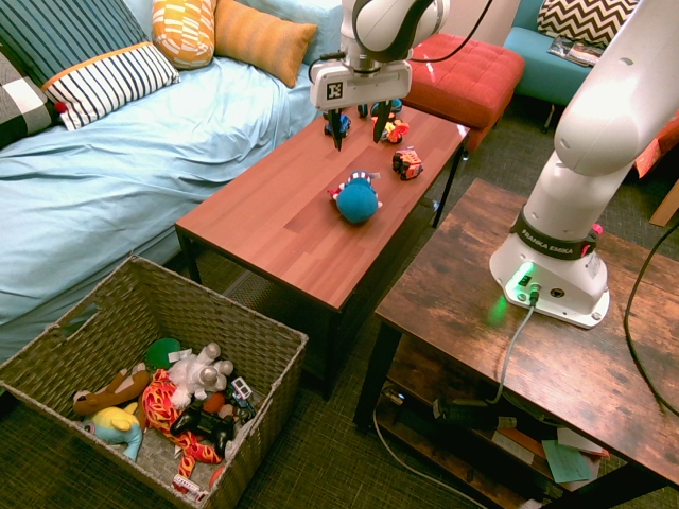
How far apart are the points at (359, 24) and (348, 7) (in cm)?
11.2
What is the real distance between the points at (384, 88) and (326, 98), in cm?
11.8
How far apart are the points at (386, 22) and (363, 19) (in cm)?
3.5
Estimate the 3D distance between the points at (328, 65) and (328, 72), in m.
0.016
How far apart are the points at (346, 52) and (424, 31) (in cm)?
15.6
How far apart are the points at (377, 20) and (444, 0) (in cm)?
13.8
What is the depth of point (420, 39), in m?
0.622
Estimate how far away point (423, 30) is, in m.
0.607
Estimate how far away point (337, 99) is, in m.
0.770
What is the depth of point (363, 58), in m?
0.713
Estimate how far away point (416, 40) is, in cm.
60.7
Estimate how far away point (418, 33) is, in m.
0.597
